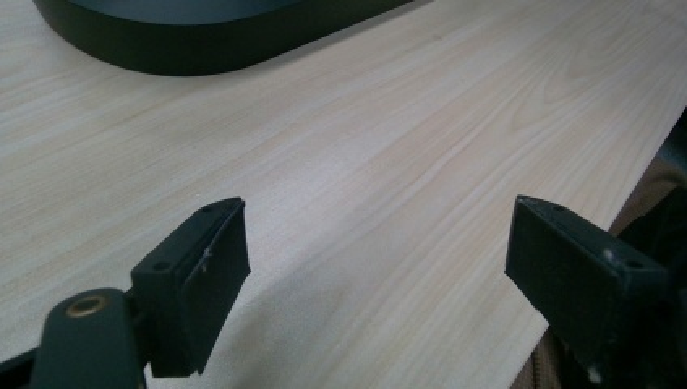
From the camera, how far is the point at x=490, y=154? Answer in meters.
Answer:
0.192
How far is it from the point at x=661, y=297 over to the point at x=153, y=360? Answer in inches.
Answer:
3.7
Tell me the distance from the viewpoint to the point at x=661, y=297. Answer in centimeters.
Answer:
6.2
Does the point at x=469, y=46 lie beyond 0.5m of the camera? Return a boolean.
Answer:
false
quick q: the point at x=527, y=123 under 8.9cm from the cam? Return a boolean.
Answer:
false
